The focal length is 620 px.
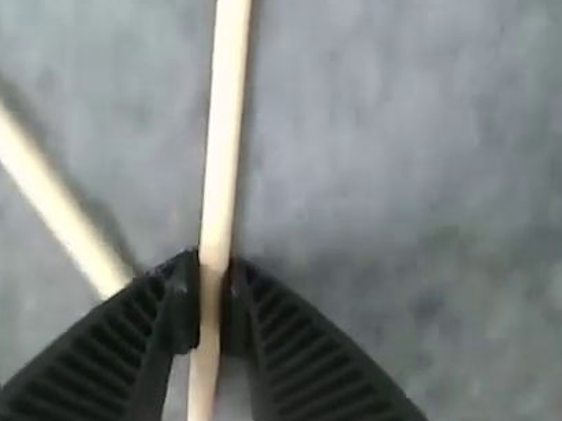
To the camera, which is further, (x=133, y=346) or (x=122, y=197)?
(x=122, y=197)

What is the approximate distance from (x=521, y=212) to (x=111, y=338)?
8.3 cm

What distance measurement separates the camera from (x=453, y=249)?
131 millimetres

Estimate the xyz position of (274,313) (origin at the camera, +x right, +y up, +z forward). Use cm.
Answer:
(-0.1, -1.8, 11.2)

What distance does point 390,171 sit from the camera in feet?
0.410

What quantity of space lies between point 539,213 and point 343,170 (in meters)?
0.040

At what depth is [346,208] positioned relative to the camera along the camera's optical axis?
5.02 inches

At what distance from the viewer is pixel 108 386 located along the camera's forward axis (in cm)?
9.4

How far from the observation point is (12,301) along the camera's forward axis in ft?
0.442

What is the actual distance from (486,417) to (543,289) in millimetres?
33

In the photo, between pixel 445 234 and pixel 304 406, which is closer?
pixel 304 406

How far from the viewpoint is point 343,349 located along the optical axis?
0.339ft

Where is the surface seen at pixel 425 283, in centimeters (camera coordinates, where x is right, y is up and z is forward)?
(3.0, -1.5, 13.4)

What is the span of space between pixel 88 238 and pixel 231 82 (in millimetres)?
45

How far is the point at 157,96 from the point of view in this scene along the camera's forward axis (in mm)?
122

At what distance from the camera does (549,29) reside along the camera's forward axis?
0.384 feet

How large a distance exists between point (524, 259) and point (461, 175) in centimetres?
2.3

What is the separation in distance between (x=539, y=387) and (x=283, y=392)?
7.5 centimetres

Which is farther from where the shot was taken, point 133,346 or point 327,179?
point 327,179

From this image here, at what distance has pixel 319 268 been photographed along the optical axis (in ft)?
0.436

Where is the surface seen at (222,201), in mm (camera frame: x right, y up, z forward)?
(-12, 2, 126)
